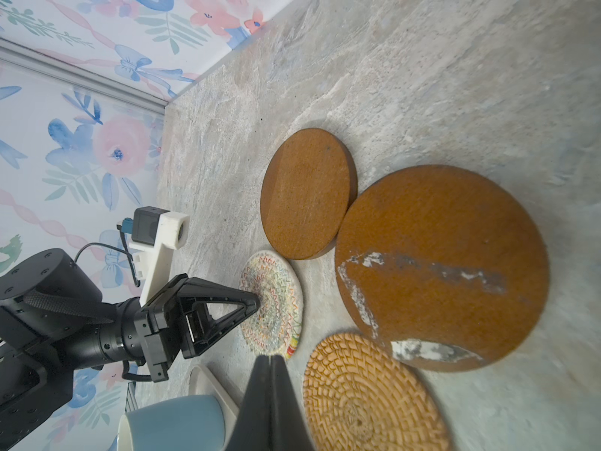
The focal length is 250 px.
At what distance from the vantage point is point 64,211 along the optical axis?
0.524 m

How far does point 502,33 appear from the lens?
14.7 centimetres

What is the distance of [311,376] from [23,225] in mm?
672

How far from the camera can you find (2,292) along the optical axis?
0.586 feet

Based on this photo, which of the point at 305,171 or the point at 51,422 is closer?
the point at 305,171

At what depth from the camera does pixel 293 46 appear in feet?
0.866

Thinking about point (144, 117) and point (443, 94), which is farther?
point (144, 117)

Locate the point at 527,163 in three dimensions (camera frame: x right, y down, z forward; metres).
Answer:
(0.108, -0.028, 0.137)

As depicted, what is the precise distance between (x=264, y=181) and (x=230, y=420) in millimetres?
264

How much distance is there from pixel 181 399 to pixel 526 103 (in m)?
0.397

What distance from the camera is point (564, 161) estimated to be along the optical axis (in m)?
0.129

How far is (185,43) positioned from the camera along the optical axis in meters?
0.389

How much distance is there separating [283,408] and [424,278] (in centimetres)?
11.4

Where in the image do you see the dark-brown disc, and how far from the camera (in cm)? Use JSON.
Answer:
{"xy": [442, 269], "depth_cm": 14.7}

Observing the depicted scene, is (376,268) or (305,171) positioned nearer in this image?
(376,268)

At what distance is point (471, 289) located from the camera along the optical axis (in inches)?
5.44

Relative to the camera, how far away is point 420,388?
0.157 metres

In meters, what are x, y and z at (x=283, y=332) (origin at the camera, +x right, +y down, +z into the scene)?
(-0.017, 0.093, 0.235)
